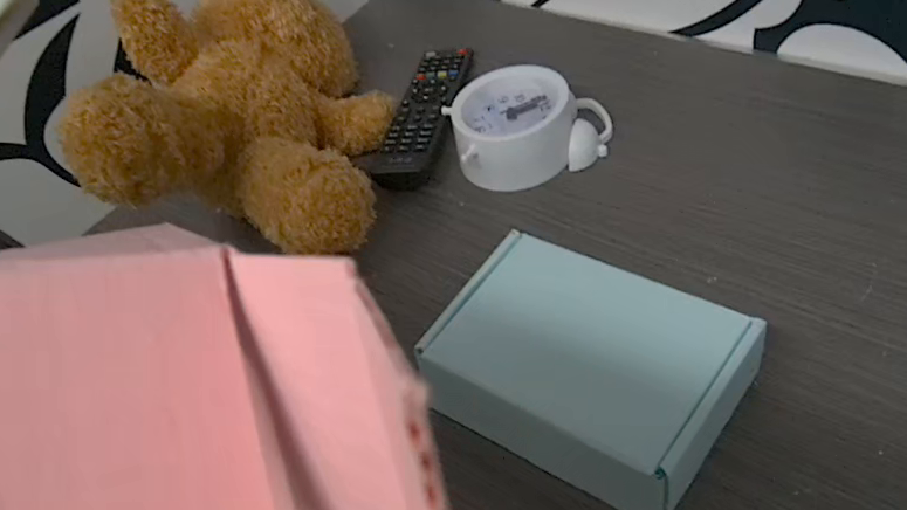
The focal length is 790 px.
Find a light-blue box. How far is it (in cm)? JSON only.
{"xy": [592, 367], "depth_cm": 39.9}
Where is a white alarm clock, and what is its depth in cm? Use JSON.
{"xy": [515, 115], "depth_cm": 57.3}
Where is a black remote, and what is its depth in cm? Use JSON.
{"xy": [405, 158], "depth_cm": 58.9}
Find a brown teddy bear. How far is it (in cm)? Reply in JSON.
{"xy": [241, 124], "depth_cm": 56.2}
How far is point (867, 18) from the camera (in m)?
0.57
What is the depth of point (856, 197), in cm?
48.6
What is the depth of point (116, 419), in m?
0.11
